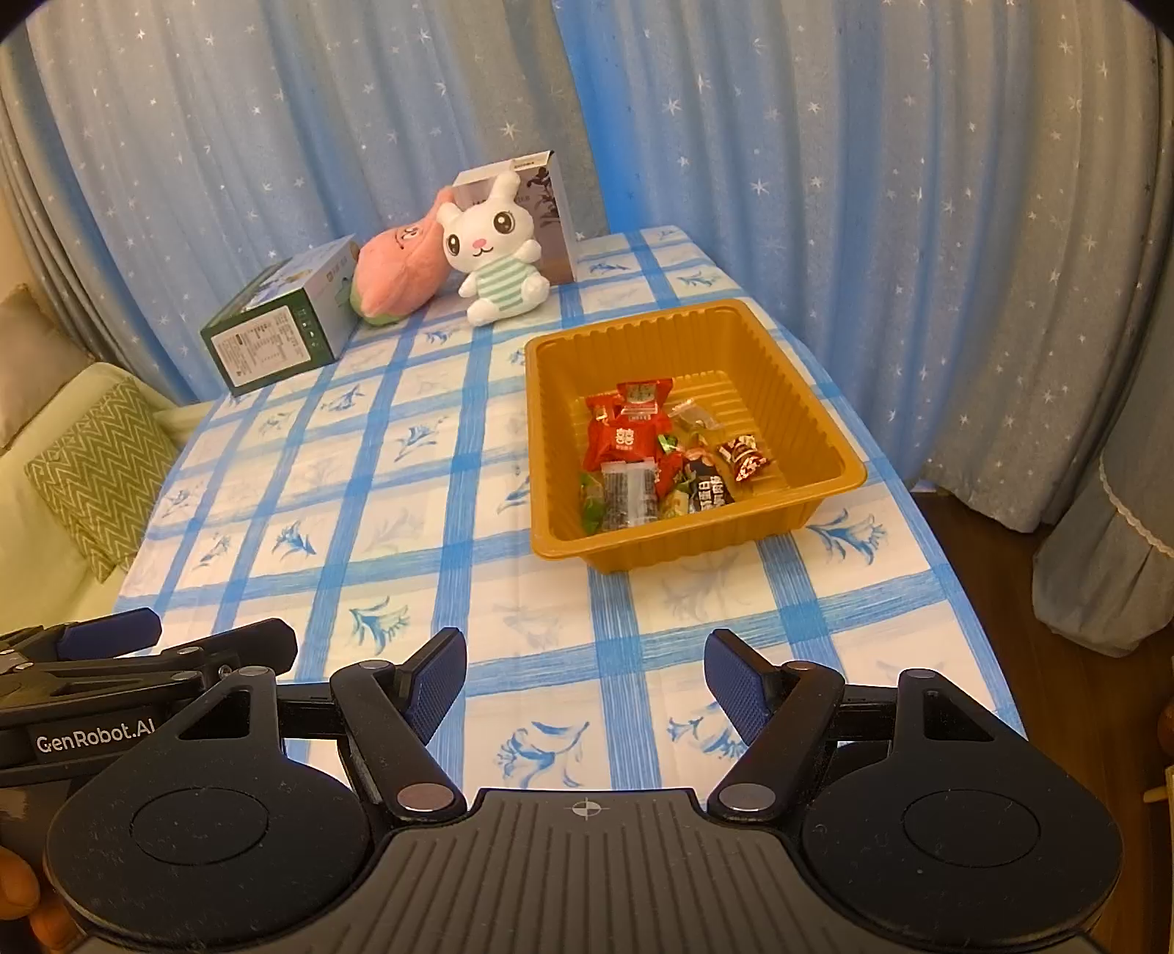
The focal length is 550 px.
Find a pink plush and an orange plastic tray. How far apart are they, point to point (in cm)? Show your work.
Pink plush: at (401, 269), depth: about 70.7 cm
Orange plastic tray: at (719, 359), depth: about 52.2 cm
Difference in the image plane: about 44.1 cm
Depth difference = 70.7 - 52.2 = 18.5 cm
Distance = sqrt(difference in the image plane^2 + depth difference^2) = sqrt(44.1^2 + 18.5^2) = 47.8 cm
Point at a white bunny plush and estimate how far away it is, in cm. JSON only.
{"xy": [491, 243], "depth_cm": 62.1}
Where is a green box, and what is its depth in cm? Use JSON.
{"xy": [291, 323], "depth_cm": 67.4}
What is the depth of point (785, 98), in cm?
64.1
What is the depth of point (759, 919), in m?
0.038
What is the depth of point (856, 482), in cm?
31.4
